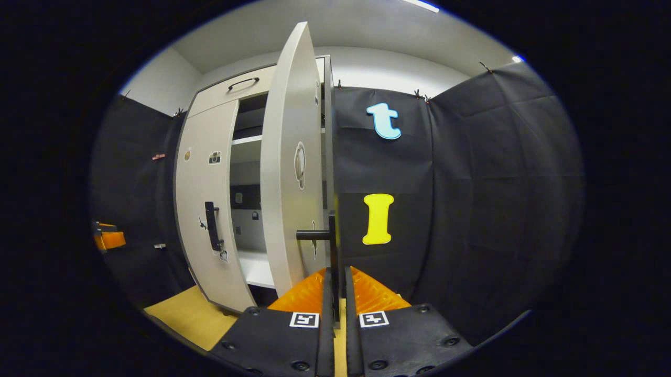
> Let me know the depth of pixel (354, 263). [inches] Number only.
34.9
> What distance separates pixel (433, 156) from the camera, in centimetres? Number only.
92.7
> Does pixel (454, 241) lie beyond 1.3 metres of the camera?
no
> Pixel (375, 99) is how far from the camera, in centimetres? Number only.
91.8
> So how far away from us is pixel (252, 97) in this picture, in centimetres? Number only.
38.3
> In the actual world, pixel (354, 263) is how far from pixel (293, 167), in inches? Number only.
35.6
